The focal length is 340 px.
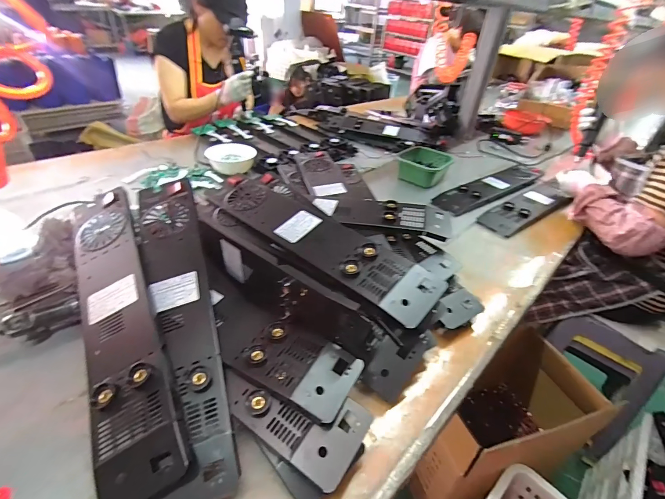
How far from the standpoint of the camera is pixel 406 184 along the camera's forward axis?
43.96 inches

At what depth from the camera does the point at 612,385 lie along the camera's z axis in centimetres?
132.8

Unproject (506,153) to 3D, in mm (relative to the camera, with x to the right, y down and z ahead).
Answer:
(784, -431, 1523)

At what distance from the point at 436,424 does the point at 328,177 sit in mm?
601

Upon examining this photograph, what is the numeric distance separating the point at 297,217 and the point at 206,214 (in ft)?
0.615

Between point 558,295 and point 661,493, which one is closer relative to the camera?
point 661,493

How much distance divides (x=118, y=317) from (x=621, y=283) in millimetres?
1148

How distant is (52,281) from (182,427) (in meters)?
0.440

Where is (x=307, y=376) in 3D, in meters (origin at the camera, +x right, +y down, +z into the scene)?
(-0.031, 0.158, 0.420)

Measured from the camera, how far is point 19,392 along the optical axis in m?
0.541

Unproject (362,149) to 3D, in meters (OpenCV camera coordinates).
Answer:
(0.115, -0.383, 1.292)

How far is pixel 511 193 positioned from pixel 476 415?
70.8cm

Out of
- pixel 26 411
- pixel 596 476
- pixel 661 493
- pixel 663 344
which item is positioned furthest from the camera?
pixel 596 476

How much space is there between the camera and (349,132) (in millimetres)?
1461

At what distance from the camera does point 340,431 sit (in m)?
0.392

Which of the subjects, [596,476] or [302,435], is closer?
[302,435]

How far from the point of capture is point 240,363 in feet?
1.430

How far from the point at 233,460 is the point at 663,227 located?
968 mm

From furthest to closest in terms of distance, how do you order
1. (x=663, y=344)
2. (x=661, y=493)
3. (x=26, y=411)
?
1. (x=663, y=344)
2. (x=661, y=493)
3. (x=26, y=411)

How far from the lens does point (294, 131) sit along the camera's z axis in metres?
1.435

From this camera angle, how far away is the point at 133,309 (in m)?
0.472

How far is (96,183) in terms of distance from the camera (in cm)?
96.4
